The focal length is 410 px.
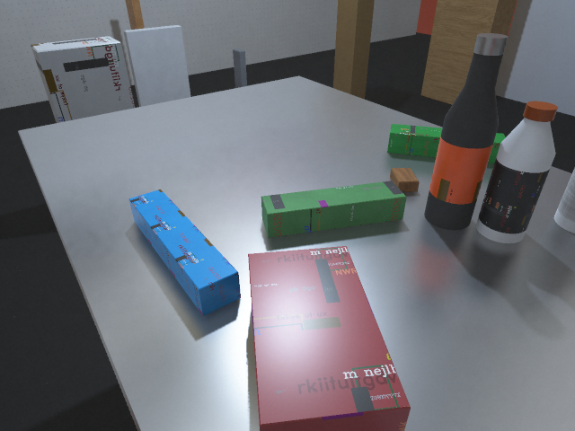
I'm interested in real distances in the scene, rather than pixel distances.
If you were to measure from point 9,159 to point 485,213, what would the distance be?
2.574 m

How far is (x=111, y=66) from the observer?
1503mm

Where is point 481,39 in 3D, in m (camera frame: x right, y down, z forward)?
(0.203, -0.184, 0.429)

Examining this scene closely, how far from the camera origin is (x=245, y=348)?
378 millimetres

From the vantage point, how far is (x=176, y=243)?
45.2 cm

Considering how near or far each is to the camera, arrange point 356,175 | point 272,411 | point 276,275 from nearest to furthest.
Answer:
point 272,411, point 276,275, point 356,175

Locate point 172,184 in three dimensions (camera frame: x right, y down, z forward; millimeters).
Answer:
(-181, -49, 642)

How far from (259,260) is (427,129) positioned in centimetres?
48.0

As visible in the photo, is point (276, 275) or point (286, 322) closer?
point (286, 322)

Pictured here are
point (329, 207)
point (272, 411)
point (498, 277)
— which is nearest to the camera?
point (272, 411)

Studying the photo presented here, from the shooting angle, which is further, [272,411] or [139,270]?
[139,270]

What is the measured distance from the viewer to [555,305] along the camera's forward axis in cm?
42.1

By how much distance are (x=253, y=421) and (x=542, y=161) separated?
1.305ft

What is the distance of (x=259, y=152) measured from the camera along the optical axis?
0.741m

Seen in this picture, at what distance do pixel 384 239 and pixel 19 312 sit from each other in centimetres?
132.4

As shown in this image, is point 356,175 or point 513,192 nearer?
point 513,192

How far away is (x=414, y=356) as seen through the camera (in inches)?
14.56

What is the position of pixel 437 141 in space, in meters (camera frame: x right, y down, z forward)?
(0.256, -0.127, 0.700)

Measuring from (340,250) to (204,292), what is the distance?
0.139 m

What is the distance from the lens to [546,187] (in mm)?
627

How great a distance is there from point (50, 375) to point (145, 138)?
0.786 m

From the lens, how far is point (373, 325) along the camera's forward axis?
0.317 metres

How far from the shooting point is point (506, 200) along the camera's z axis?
1.582ft
